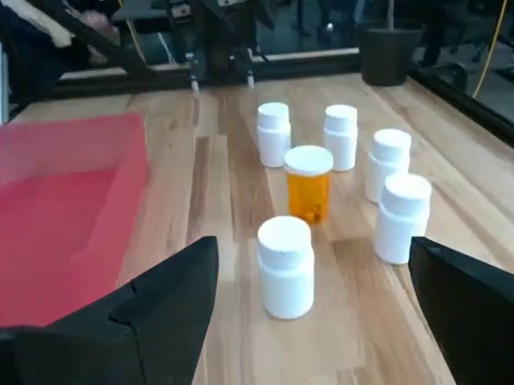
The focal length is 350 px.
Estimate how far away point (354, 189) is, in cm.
39.4
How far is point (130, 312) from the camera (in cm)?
6.1
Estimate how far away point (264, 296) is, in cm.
25.6
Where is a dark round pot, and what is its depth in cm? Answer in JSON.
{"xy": [386, 47], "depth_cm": 61.8}
